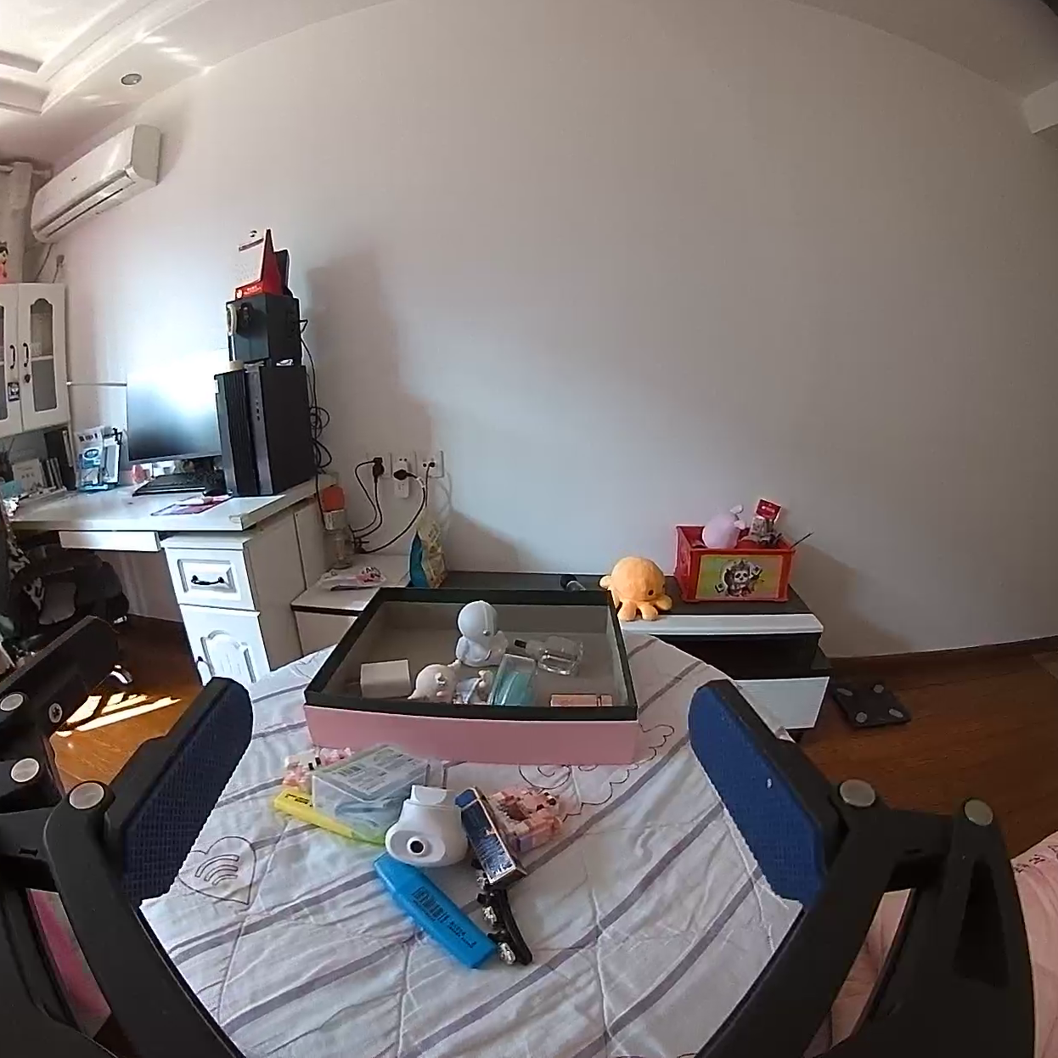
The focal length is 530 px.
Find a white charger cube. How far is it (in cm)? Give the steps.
Position in the image: (384, 677)
Edge pixels: (359, 682), (410, 678)
Apparent size = sqrt((410 - 359)^2 + (682 - 678)^2) = 51 px
Real size ≈ 5.0 cm
Depth = focal length * real size / apparent size = 530 * 5.0 / 51 = 52.0 cm
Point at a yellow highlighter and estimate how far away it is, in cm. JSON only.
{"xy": [324, 813], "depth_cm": 31.5}
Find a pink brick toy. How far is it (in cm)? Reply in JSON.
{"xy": [526, 813], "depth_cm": 32.4}
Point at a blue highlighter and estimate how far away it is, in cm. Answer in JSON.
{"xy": [430, 909], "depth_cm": 25.3}
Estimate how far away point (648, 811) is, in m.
0.330
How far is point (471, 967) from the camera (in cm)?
21.7
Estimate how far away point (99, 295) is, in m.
1.725
